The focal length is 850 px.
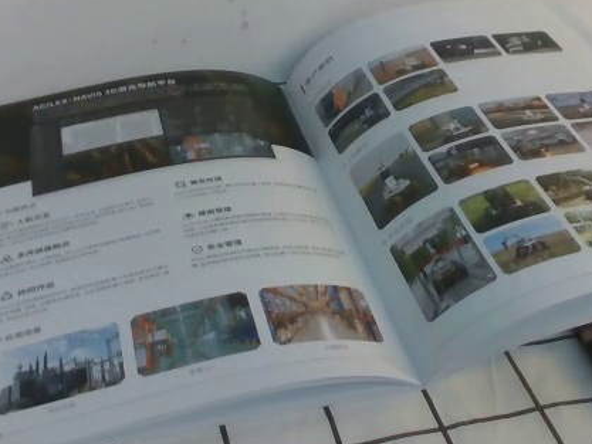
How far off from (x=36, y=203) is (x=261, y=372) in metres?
0.184

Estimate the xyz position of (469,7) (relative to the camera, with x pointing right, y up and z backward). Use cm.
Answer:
(12.1, 14.9, -60.7)

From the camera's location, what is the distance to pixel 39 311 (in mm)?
419

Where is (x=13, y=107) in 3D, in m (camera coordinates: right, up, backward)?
(-0.179, 0.072, -0.559)

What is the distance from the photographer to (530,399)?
0.390 metres

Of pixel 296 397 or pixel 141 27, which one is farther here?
pixel 141 27

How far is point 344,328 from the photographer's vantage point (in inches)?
15.87

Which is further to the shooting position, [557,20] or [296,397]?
[557,20]

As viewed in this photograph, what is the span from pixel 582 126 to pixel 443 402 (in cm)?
20.0

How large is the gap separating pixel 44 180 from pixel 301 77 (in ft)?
0.623

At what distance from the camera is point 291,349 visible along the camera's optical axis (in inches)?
15.23

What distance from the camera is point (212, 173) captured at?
0.494 meters

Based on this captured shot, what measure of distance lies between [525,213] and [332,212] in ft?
0.363

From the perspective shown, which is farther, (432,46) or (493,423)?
(432,46)

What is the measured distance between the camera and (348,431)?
37.4cm

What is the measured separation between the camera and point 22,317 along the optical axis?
417 millimetres

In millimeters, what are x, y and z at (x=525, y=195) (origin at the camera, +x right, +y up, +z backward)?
(119, 14, -444)

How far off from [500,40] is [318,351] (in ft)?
0.938

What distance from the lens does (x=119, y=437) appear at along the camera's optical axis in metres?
0.366

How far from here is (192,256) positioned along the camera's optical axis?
0.439 m

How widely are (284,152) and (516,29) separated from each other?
189 millimetres
